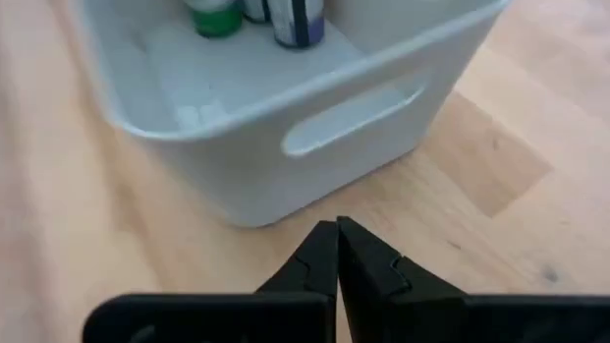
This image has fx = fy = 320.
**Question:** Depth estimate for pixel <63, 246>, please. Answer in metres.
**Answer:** 0.155

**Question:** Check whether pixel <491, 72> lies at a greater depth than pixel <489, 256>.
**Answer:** yes

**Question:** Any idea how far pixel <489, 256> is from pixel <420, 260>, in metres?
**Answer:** 0.031

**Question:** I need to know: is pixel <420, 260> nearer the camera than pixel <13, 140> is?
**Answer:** yes

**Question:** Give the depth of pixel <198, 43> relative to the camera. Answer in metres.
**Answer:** 0.227

